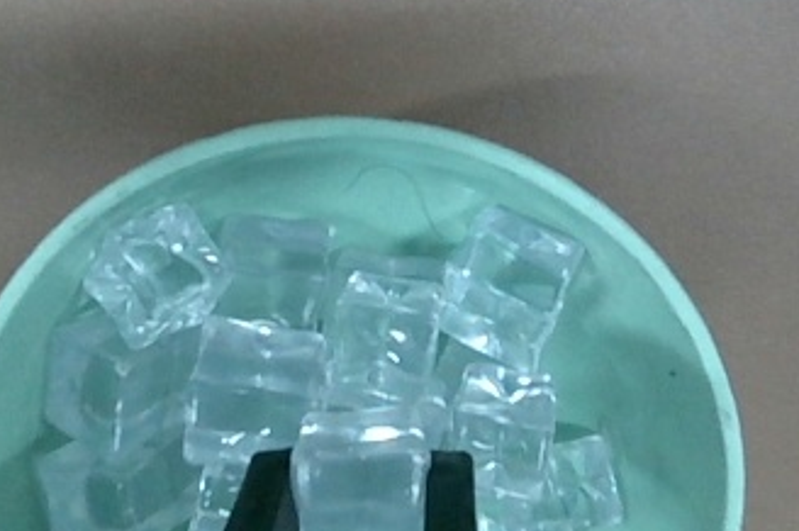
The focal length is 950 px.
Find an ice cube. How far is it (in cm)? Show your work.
Pixel: (256, 383)
Opposite edges: (190, 388), (314, 401)
Span in the image = sqrt((314 - 190)^2 + (401 - 388)^2) = 125 px
Physical span ≈ 2.4 cm
Distance = focal length * physical span / span in the image = 950 * 2.4 / 125 = 18.2 cm
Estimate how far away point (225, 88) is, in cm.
20.0
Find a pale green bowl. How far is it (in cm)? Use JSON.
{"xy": [637, 366], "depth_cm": 18.3}
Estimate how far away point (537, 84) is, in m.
0.200
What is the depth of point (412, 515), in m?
0.147
